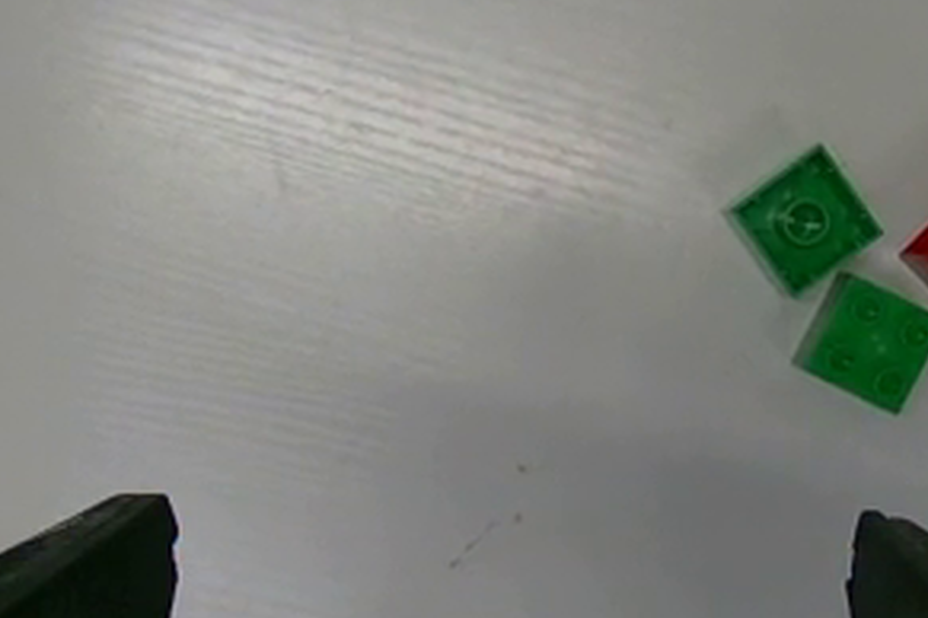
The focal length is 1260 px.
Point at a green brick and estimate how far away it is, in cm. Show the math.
Location: (869, 342)
Edge pixels: (818, 316), (924, 369)
Size in the image = √((924 − 818)² + (369 − 316)²) = 119 px
Real size ≈ 3.5 cm
Depth = focal length × real size ÷ size in the image = 1260 × 3.5 ÷ 119 = 37.1 cm
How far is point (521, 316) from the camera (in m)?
0.38
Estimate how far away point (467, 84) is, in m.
0.37
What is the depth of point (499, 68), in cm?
37.2
